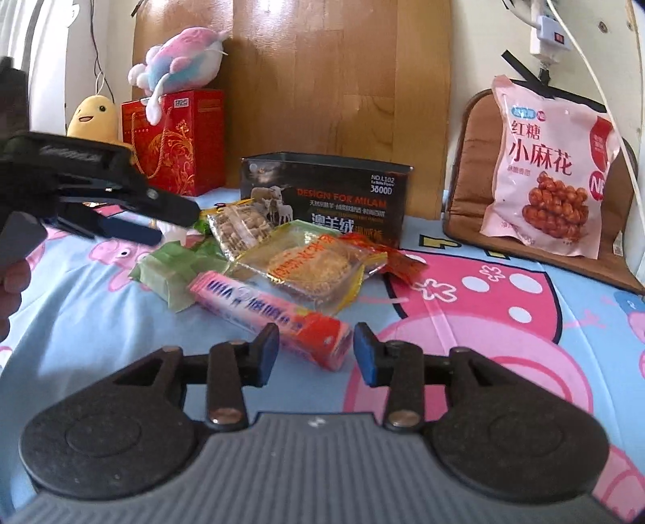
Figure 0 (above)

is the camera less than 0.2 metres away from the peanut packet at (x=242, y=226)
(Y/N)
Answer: N.
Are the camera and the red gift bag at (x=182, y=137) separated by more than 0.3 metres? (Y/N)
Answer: Y.
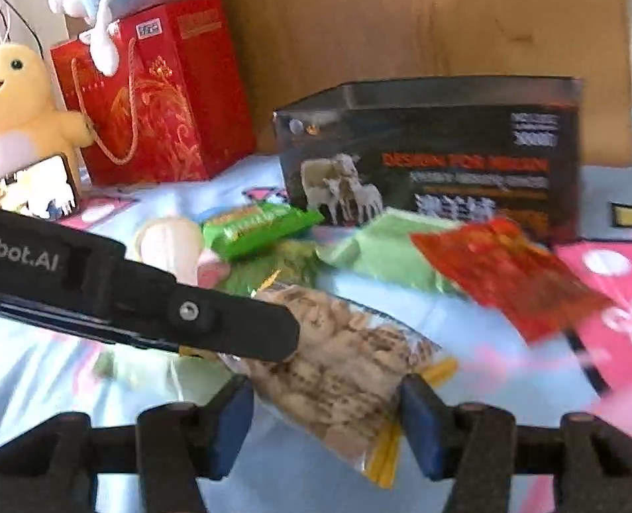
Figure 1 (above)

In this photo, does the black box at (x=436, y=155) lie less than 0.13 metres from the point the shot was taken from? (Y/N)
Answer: N.
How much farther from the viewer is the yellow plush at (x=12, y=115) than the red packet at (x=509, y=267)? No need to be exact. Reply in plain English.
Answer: It's 0.23 metres deeper.
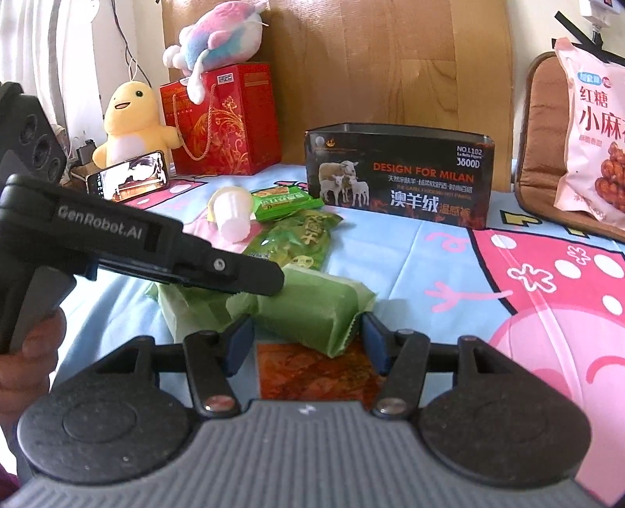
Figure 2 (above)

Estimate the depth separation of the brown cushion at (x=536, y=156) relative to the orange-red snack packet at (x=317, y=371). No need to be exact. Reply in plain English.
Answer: Close to 0.19 metres.
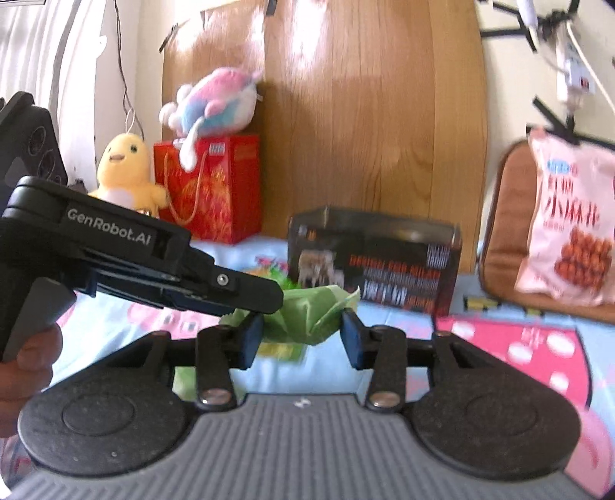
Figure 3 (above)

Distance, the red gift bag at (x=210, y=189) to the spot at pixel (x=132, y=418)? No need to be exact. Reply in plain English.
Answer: 0.49 metres
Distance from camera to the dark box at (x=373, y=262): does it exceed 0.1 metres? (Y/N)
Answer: Y.
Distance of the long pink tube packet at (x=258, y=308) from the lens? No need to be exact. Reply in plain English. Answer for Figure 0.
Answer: I'd estimate 0.17 metres.
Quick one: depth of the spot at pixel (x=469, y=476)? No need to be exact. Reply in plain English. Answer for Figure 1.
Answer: Around 0.07 metres.
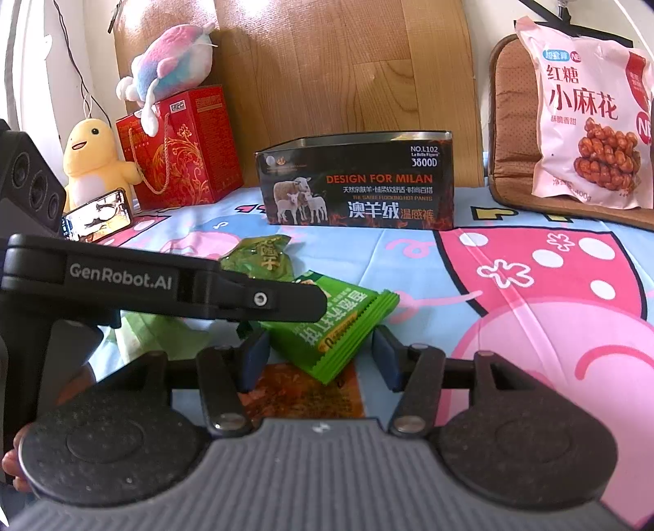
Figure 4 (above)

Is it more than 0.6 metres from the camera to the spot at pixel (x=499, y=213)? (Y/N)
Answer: N.
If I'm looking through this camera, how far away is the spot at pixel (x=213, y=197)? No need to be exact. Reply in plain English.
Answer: About 0.48 metres from the camera.
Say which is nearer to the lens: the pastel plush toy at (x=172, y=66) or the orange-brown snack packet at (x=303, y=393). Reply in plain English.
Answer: The orange-brown snack packet, I think.
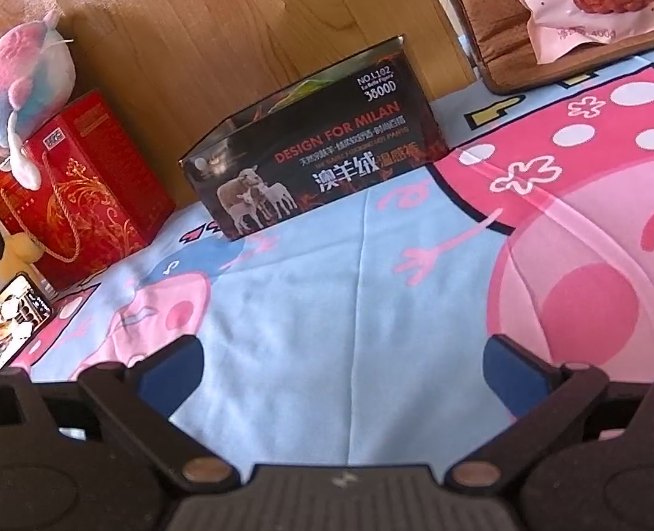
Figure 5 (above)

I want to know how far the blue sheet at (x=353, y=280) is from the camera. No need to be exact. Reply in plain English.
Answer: 0.25 metres from the camera.
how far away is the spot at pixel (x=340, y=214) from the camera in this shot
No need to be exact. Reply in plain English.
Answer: Roughly 0.33 metres.
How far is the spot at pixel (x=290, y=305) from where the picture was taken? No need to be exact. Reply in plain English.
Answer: The depth is 0.27 metres.
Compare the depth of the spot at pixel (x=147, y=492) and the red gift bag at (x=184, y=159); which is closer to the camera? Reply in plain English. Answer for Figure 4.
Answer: That would be the spot at pixel (x=147, y=492).
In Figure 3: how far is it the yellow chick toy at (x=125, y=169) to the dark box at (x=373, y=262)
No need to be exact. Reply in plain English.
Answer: I get 0.46 metres.
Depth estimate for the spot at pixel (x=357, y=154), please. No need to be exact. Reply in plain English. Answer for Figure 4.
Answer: The camera is 0.26 metres from the spot at pixel (x=357, y=154).
